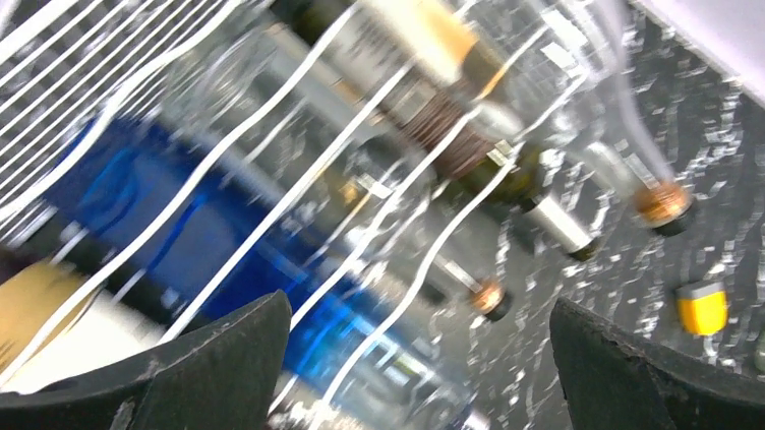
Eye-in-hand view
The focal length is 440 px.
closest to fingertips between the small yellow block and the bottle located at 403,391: The bottle
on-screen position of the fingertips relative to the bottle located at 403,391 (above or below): Above
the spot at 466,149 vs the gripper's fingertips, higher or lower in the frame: Higher
